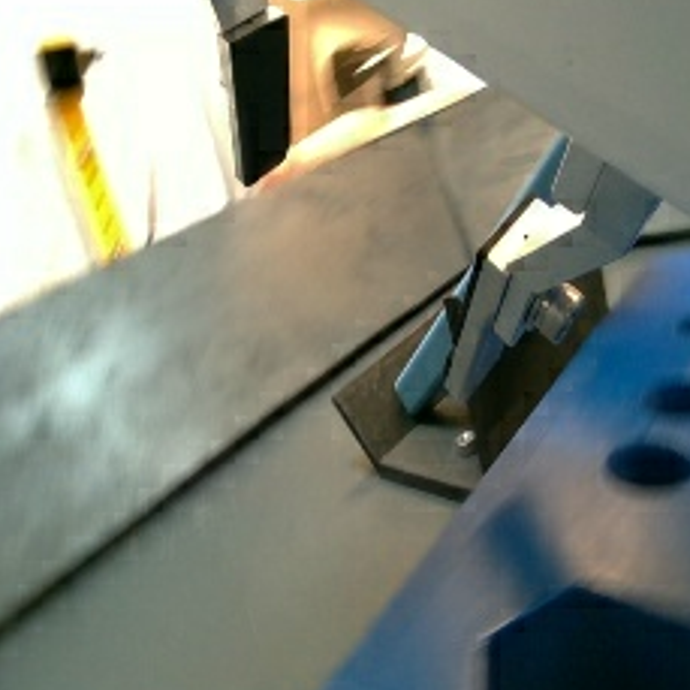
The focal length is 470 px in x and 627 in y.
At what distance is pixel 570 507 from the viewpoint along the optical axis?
11.4 centimetres

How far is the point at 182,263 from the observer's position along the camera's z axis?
1.496 ft

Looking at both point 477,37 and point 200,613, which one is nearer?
point 477,37

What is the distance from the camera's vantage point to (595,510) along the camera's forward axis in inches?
4.34

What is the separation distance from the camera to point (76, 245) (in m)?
0.514

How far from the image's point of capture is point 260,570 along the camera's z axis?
23.8 cm

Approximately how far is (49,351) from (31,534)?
4.82 inches

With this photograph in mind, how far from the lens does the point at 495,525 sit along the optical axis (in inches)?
4.66

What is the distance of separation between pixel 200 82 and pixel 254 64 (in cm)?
49.7

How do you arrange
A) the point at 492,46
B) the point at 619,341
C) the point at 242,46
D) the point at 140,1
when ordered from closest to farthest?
the point at 492,46 → the point at 242,46 → the point at 619,341 → the point at 140,1

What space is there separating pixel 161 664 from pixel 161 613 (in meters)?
0.035

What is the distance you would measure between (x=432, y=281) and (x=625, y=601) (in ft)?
1.442

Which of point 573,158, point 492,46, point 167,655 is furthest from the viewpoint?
point 167,655

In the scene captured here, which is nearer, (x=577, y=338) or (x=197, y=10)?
(x=577, y=338)

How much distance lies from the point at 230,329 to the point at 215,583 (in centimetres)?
21.3

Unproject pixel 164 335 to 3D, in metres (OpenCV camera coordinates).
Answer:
(-0.159, -0.006, 0.407)

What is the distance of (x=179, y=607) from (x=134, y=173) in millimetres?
429

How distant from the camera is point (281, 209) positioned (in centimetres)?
53.0

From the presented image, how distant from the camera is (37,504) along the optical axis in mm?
313

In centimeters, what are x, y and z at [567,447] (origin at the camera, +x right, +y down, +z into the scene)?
(6.1, 2.1, 13.2)

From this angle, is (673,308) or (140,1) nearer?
(673,308)

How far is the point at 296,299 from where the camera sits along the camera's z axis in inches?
18.19

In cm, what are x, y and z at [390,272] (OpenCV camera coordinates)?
(4.8, -5.9, 51.3)
